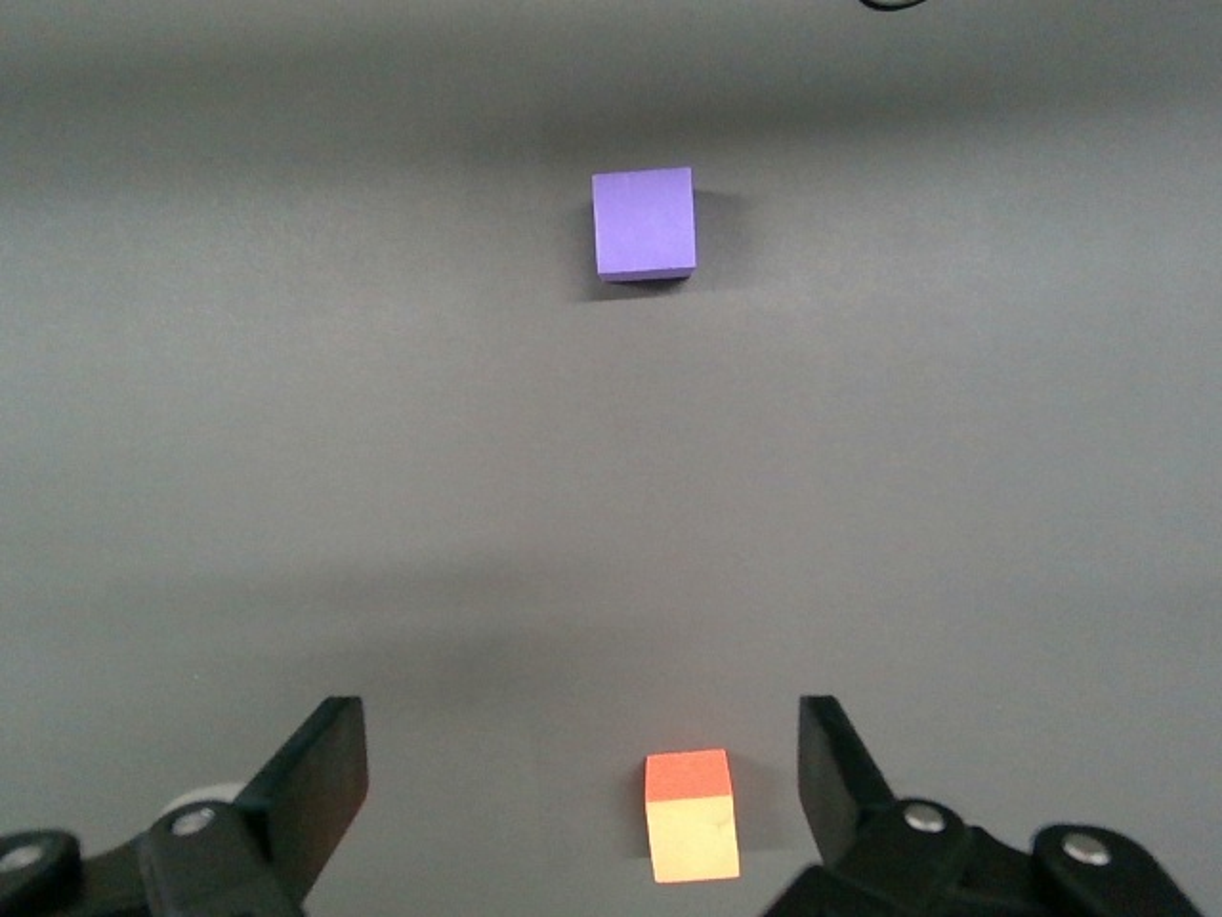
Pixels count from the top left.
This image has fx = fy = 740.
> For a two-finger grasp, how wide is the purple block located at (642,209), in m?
About 0.060 m, judging by the image.
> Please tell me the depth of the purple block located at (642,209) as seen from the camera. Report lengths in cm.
45.7 cm.
